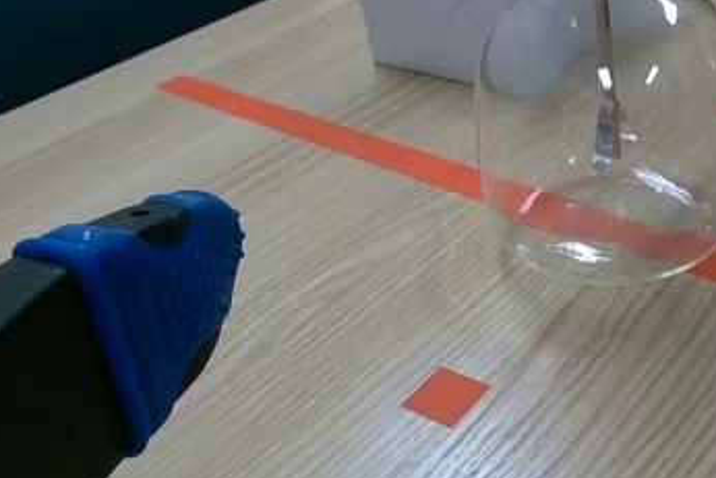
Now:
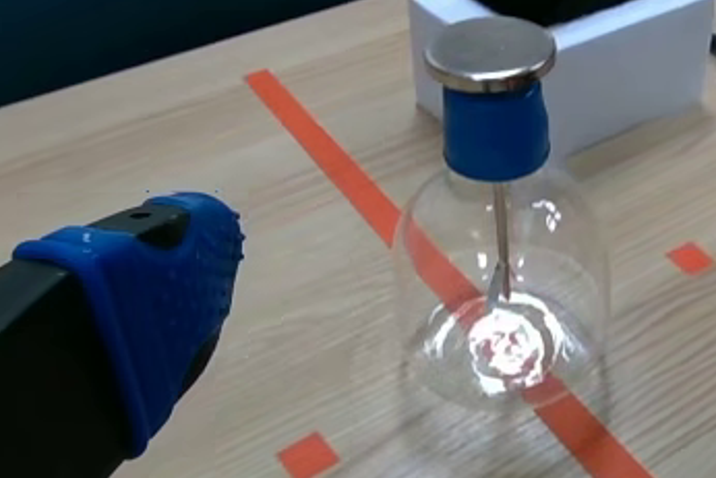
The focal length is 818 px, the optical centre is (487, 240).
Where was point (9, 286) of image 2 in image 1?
on the gripper
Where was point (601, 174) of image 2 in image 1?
hidden
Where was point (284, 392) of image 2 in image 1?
[373, 341]
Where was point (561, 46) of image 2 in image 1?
out of view
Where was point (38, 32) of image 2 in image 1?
out of view
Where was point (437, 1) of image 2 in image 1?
out of view
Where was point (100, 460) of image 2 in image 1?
on the gripper
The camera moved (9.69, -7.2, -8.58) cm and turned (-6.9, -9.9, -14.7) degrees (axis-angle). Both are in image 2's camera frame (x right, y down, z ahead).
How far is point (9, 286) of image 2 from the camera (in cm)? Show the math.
In image 1: it moves with the camera, so can't triangulate
Estimated depth: about 8.3 cm
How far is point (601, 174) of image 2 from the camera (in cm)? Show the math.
In image 1: hidden, so can't triangulate
Estimated depth: about 48.5 cm
